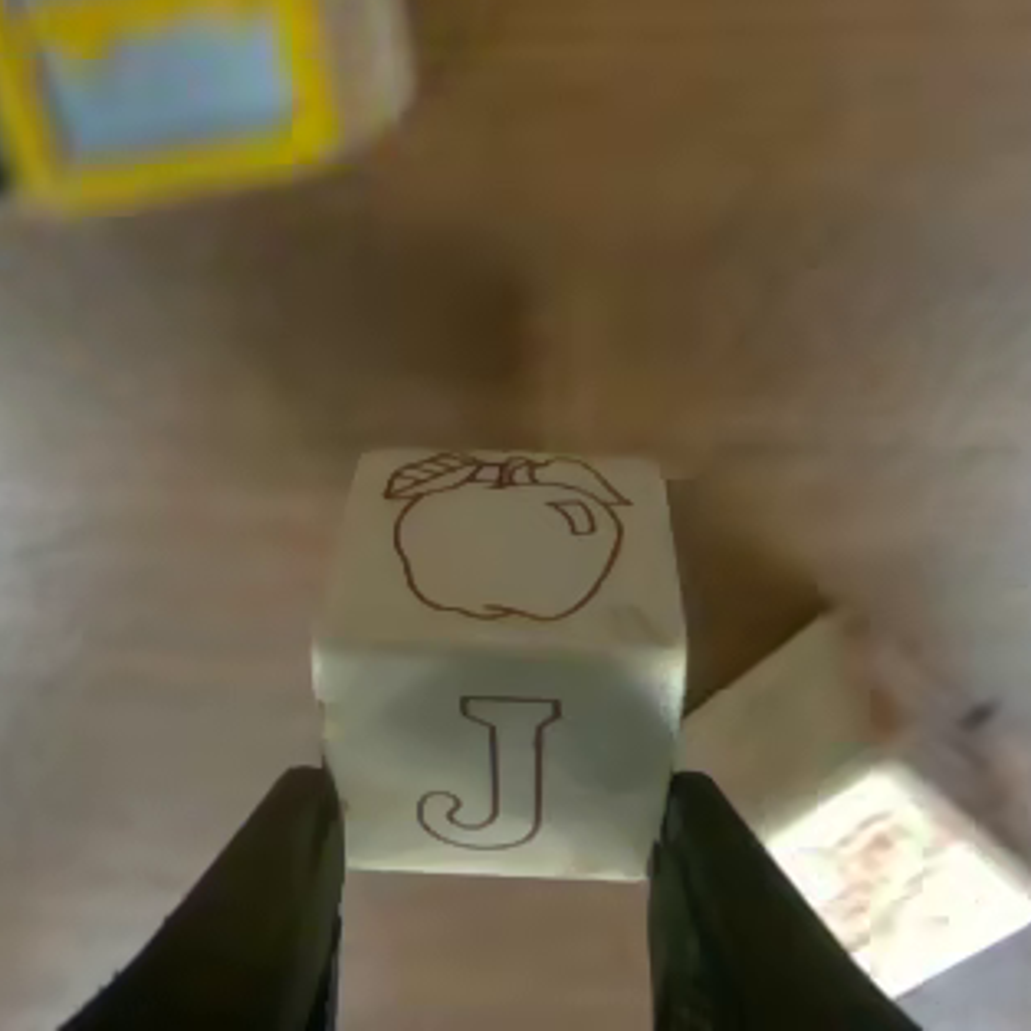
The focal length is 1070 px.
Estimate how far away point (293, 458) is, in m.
0.138
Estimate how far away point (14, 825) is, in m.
0.175
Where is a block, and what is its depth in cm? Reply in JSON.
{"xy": [497, 638], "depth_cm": 8.2}
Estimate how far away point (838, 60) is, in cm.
10.9
